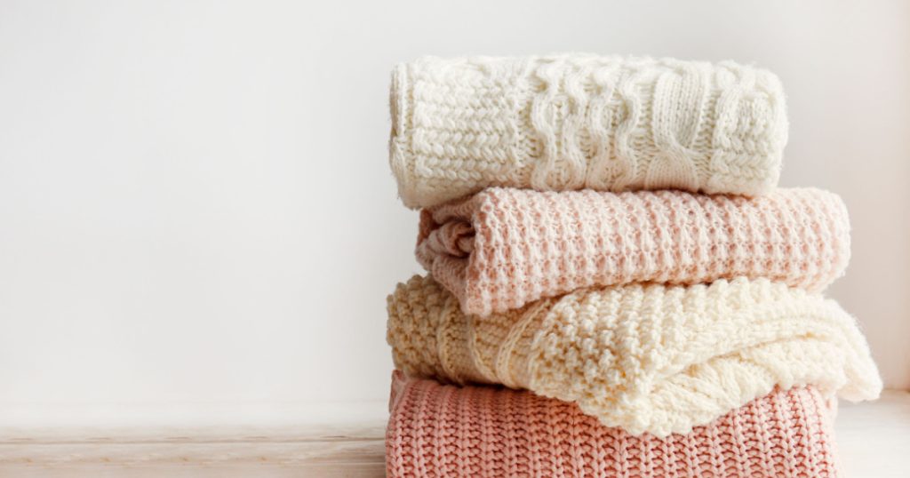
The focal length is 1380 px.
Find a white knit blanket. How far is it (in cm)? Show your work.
Location: (639, 346)
Opposite edges: (387, 338), (868, 354)
Span in the image = sqrt((868 - 387)^2 + (354 - 338)^2) = 481 px
Real span: about 34.5 cm
Depth = focal length * real span / span in the image = 1380 * 34.5 / 481 = 99.0 cm
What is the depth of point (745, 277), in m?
1.019
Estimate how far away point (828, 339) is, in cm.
102.7
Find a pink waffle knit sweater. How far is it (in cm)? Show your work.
Location: (627, 242)
Opposite edges: (419, 250), (849, 231)
Span in the image = sqrt((849 - 419)^2 + (250 - 231)^2) = 430 px
Real span: about 31.4 cm
Depth = focal length * real span / span in the image = 1380 * 31.4 / 430 = 100.8 cm
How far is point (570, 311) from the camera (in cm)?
99.5
